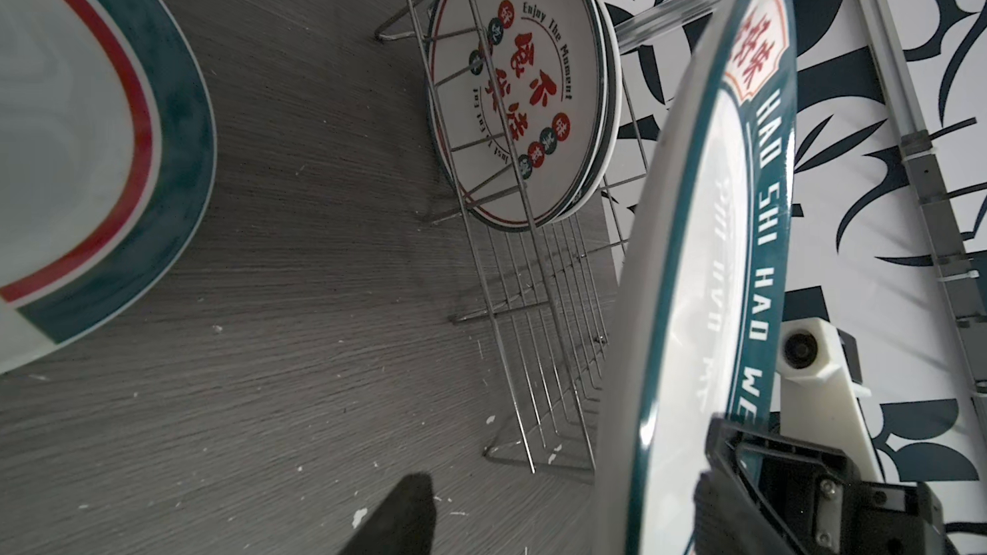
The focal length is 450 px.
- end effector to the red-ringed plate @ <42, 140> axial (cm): 12.4
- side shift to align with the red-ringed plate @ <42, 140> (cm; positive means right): -21.2
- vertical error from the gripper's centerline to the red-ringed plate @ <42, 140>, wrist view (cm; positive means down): -4.1
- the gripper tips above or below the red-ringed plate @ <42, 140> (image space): below
